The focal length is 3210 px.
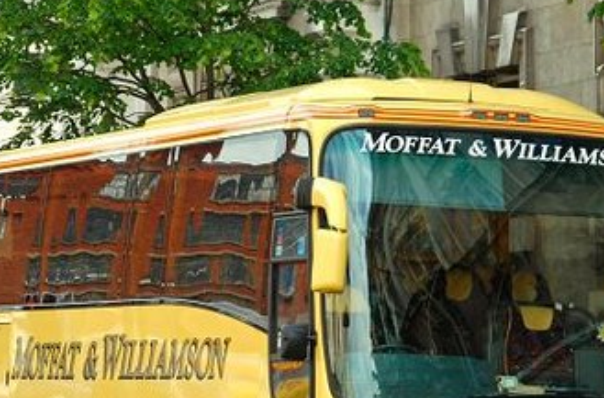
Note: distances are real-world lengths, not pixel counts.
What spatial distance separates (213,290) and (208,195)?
74 centimetres

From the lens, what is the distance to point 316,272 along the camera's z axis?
759 inches

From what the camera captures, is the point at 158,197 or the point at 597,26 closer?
the point at 158,197

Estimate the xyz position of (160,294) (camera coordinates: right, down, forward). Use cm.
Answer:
(-99, 67, 2243)

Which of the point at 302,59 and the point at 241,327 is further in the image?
the point at 302,59

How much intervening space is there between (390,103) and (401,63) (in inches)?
423

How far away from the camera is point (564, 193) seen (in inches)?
815

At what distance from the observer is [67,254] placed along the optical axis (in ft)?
79.4

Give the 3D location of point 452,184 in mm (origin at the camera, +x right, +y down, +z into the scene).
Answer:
(961, -94, 20487)

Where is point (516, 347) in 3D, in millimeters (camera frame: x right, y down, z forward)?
(1349, 934, 20140)

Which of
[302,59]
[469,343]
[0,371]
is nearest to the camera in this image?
[469,343]

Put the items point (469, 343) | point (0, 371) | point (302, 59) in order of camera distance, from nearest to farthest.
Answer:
point (469, 343)
point (0, 371)
point (302, 59)

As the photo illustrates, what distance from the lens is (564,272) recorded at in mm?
20451

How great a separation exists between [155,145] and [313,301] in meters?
3.29

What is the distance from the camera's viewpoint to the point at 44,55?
31.8 meters

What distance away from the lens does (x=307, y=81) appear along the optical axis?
102 ft

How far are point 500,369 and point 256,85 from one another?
11.9m

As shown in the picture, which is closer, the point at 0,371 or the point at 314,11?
the point at 0,371

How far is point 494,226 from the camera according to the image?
2047 cm

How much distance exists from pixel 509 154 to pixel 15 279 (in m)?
5.86

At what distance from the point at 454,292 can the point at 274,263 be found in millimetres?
1280

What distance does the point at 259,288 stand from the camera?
20819 millimetres

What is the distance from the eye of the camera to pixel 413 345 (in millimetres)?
19993
